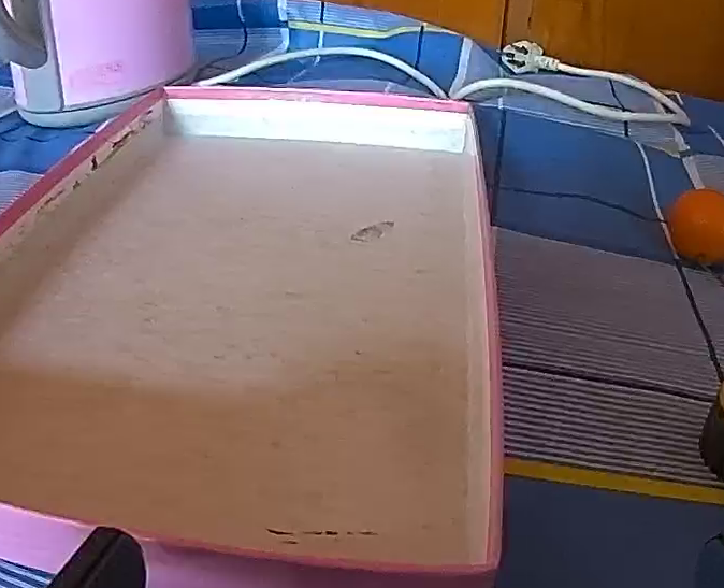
Give the pixel coordinates of the empty pink tray.
column 168, row 563
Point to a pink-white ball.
I'd need a view that shows the pink-white ball, and this one doesn't.
